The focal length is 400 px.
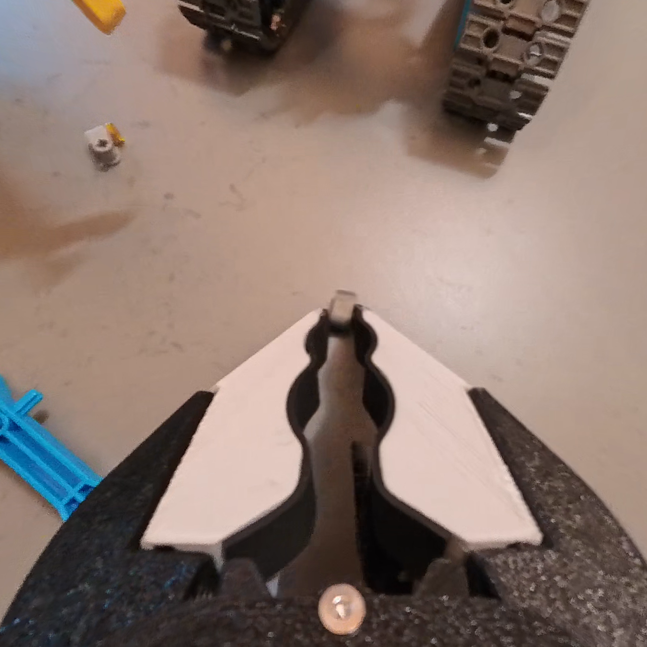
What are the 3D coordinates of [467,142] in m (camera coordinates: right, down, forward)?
(0.066, -0.081, 0.184)

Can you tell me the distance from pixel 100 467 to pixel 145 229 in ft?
0.304

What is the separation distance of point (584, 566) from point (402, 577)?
8.7 centimetres

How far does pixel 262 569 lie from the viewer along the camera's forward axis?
0.225 feet

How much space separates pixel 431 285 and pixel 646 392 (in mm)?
92

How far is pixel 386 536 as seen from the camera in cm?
7.0

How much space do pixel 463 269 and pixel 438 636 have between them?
0.459ft

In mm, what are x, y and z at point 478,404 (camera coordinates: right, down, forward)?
(35, 19, 87)

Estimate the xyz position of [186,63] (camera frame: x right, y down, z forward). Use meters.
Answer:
(-0.062, -0.119, 0.199)

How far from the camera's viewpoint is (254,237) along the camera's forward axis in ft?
0.556

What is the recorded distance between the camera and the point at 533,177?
178mm

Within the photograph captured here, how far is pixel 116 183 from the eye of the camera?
0.178m

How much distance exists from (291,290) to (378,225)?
0.152 feet

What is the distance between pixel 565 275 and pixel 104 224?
0.190 m

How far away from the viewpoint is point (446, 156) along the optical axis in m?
0.182

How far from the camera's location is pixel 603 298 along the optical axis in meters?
0.158

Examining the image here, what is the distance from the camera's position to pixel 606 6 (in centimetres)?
21.1

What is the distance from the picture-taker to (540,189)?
6.92 inches
